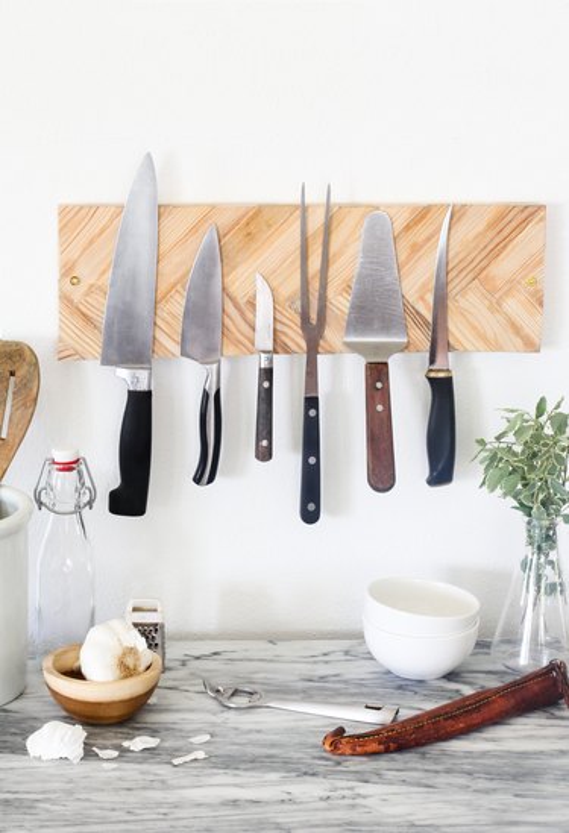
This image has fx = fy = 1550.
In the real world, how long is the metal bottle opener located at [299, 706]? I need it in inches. About 6.7 in.
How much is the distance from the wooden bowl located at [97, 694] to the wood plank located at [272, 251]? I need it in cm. They're about 44.2 cm apart.
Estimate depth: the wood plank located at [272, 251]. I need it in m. It's roughly 1.455 m from the lens.
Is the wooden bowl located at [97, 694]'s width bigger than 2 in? Yes.
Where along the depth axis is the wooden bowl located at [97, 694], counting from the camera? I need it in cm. Estimated at 129.7 cm.
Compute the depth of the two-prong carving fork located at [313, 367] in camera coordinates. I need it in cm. Close to 145.9 cm.
